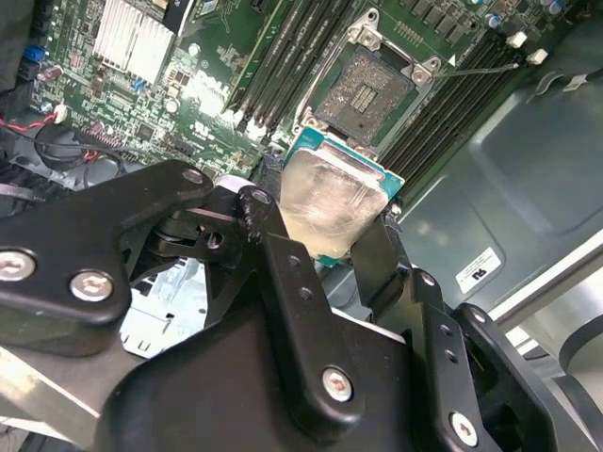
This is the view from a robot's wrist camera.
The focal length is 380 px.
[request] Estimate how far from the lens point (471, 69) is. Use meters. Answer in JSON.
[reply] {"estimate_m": 0.261}
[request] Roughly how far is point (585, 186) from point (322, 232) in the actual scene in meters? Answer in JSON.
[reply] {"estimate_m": 0.148}
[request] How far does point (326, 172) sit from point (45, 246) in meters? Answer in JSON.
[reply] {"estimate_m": 0.095}
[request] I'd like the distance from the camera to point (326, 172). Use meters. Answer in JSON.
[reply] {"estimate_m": 0.137}
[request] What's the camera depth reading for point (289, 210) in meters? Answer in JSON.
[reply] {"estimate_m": 0.147}
